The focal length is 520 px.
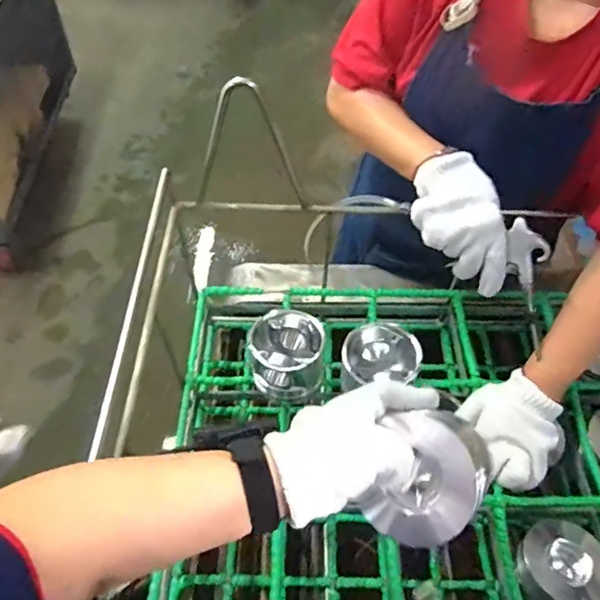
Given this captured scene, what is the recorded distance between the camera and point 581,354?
63.6cm

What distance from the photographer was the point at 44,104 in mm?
1814

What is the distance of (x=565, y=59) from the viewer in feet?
1.784

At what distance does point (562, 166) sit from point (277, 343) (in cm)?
40.4

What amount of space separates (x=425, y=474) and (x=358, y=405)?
2.82 inches

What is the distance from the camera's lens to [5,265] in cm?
176.5

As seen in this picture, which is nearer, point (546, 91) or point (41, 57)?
point (546, 91)

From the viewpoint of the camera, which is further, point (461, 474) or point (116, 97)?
point (116, 97)

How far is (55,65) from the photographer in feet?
6.105

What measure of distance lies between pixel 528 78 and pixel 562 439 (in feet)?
1.455

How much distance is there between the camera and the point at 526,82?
22.48 inches

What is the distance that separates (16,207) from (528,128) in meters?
1.693

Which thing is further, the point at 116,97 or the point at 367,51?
the point at 116,97

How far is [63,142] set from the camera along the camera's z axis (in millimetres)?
2188

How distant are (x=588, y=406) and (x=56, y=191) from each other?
202.2 cm

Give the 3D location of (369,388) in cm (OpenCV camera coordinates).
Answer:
(5.6, 7.2, 41.8)

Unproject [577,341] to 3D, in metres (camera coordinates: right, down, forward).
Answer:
(0.337, 0.050, 0.631)

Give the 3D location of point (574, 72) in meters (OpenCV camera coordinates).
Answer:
(0.289, -0.239, 0.546)

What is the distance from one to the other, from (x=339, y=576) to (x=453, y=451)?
36.2 centimetres

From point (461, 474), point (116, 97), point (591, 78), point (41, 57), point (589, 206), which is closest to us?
point (461, 474)

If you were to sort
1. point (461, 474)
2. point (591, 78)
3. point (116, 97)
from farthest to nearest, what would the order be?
point (116, 97) → point (591, 78) → point (461, 474)

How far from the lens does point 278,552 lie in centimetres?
59.0

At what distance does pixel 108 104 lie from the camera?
2343mm
